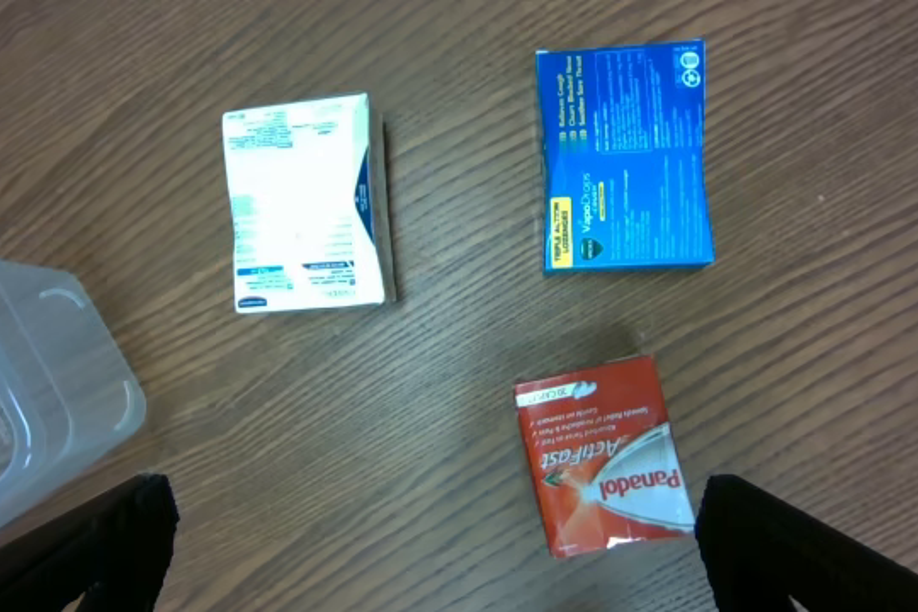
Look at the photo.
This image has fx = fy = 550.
### To slide the red box located at [609, 485] to the horizontal centre of the photo, which way should it move, right or left?
Left

### Where, left or right, would the red box located at [609, 485] be in a top-bottom flipped copy of the picture?
Right

